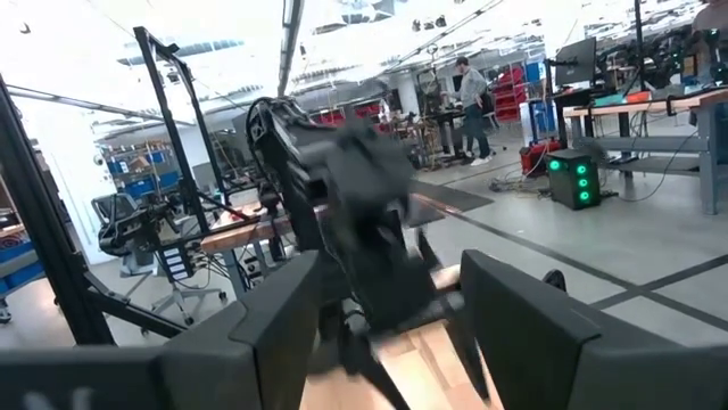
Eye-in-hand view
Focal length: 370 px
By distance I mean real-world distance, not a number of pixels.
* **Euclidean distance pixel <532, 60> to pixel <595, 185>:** 3.07 m
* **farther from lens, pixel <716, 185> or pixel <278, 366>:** pixel <716, 185>
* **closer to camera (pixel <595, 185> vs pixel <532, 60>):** pixel <595, 185>
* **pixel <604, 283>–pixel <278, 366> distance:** 2.52 m
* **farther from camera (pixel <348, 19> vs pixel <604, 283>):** pixel <348, 19>
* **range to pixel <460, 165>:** 6.20 m
